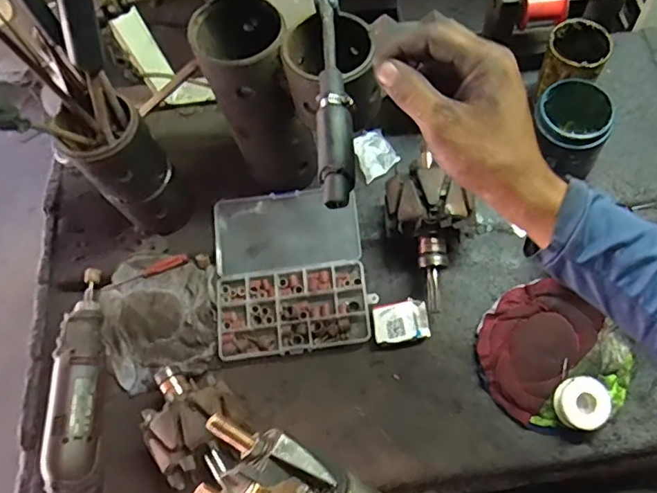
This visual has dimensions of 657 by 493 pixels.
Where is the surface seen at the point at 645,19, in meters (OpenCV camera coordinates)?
(0.598, -0.430, 0.938)

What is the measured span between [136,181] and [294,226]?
0.181 meters

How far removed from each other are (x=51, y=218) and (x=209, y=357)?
0.923ft

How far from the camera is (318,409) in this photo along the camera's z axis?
0.615m

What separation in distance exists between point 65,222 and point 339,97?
1.471 ft

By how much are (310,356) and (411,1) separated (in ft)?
2.555

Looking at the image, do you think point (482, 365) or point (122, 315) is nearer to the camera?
point (482, 365)

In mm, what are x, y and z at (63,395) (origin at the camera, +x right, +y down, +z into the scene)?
(-269, 156, 606)

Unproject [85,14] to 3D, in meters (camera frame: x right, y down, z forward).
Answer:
(-0.203, -0.198, 0.504)

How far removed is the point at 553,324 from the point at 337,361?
0.832ft

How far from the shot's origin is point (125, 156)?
57.6 cm

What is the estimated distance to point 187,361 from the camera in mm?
640

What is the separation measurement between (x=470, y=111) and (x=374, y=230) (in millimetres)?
373

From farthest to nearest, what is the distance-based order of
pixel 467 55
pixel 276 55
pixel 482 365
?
pixel 482 365
pixel 276 55
pixel 467 55

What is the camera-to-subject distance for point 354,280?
2.110 feet

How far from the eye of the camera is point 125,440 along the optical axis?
0.635m

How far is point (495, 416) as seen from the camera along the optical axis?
571 millimetres

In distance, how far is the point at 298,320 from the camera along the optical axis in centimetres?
63.7

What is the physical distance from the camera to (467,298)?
0.627 metres

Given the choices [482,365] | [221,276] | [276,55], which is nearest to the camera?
[276,55]

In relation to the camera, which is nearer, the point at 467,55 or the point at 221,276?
the point at 467,55

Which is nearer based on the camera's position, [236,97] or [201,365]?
[236,97]

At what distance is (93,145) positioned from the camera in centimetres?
59.8
